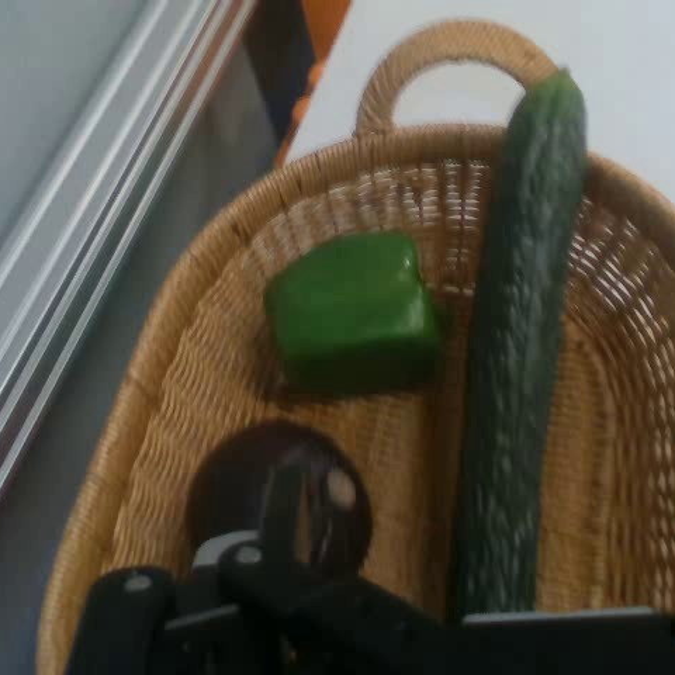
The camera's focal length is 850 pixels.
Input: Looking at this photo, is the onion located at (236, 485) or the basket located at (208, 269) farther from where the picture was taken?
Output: the basket
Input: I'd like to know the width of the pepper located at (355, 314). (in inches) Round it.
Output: 3 in
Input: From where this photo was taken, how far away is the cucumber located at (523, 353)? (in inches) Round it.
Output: 14 in
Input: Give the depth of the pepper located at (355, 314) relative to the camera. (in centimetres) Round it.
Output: 39 cm
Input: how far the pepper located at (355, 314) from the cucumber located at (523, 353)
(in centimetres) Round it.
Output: 8 cm
